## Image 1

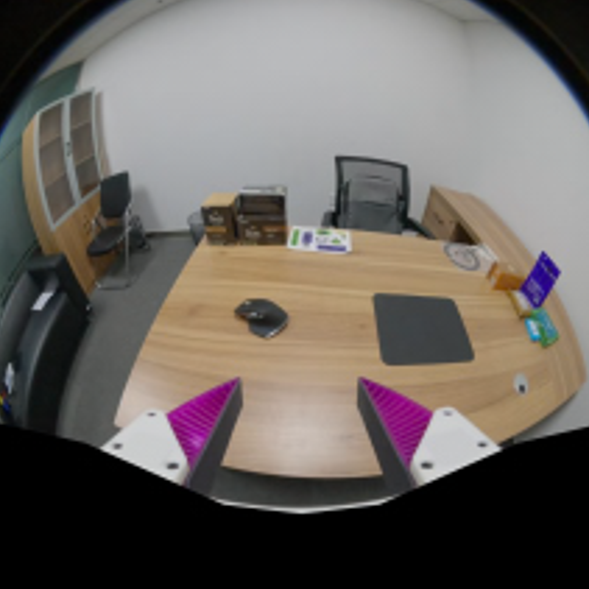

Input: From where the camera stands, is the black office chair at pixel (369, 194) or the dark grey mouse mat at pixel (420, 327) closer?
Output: dark grey mouse mat
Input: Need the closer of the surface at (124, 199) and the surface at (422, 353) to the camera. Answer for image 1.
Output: surface at (422, 353)
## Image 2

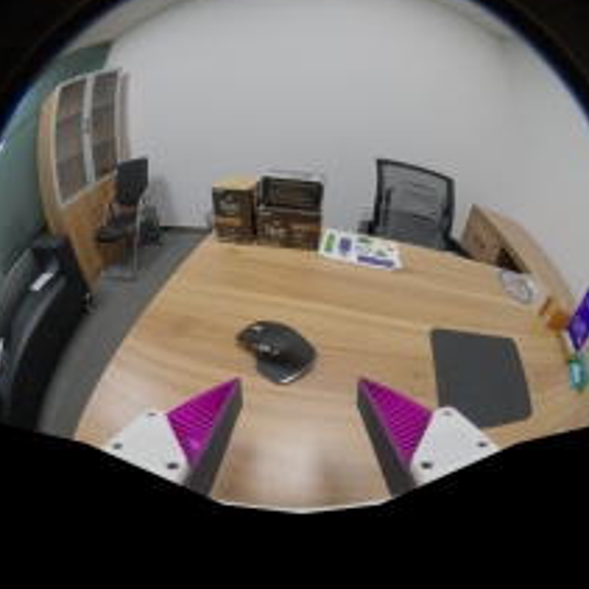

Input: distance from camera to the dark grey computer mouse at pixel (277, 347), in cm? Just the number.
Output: 32.4
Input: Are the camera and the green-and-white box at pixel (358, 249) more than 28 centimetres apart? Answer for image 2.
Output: yep
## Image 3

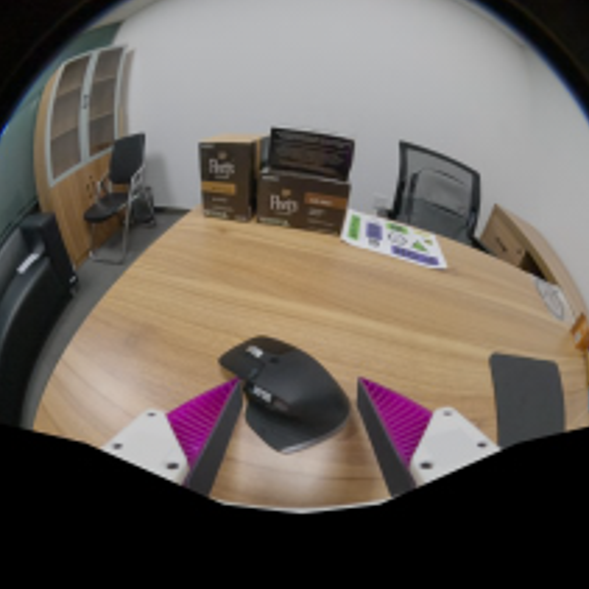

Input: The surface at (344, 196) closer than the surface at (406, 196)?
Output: yep
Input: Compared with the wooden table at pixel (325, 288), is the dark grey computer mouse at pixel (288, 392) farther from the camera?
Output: nope
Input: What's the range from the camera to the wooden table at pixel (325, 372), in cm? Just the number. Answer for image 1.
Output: 45.7
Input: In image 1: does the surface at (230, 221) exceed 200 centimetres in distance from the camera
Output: nope
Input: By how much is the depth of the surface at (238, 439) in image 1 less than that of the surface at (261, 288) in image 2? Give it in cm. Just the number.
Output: 11.5
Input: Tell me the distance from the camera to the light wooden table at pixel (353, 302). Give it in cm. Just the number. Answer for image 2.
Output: 45.3
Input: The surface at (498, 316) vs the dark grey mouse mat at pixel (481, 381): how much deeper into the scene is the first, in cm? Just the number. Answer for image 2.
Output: 12.0
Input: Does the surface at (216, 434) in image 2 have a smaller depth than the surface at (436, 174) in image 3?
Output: yep
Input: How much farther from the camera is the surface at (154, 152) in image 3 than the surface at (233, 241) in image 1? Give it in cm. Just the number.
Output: 77.2
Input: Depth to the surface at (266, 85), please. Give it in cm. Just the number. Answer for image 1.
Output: 121.1
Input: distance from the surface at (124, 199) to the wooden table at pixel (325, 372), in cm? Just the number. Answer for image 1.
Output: 203.8
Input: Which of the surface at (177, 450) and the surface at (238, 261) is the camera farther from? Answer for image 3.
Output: surface at (238, 261)
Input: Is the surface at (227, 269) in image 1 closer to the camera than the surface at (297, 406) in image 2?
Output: nope
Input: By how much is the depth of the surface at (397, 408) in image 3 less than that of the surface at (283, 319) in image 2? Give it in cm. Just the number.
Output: 30.4
